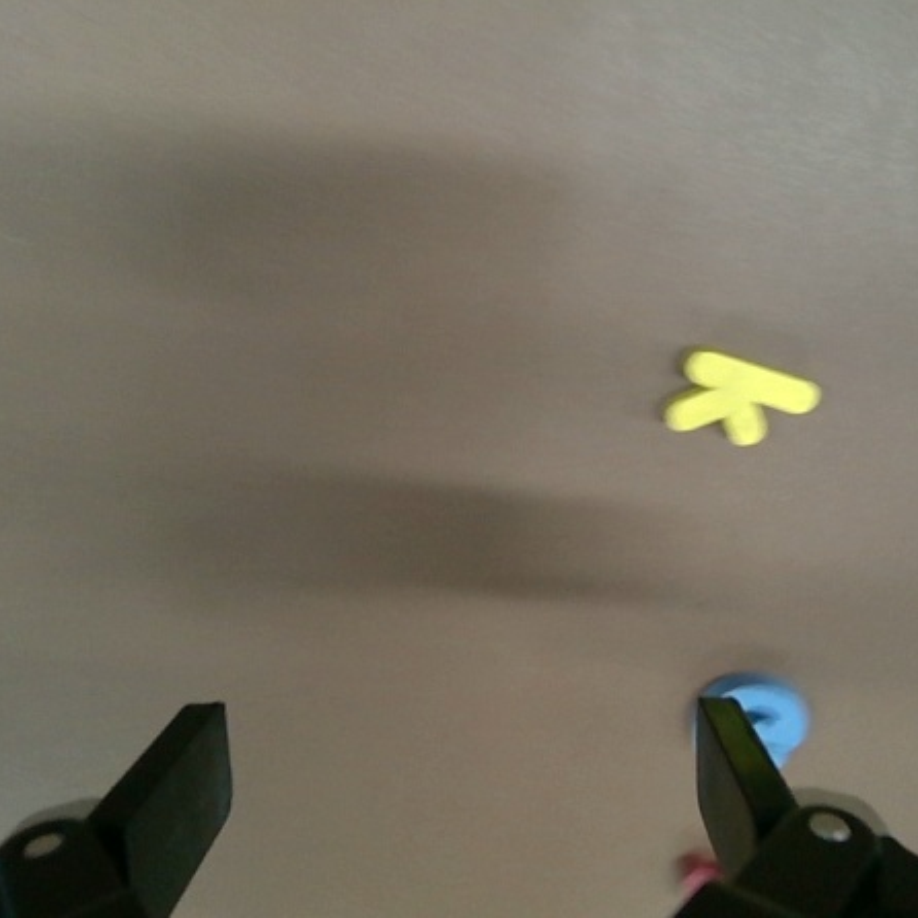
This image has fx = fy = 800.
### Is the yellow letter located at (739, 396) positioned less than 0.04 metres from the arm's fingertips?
No

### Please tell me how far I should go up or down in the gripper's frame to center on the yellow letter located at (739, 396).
0.063 metres up

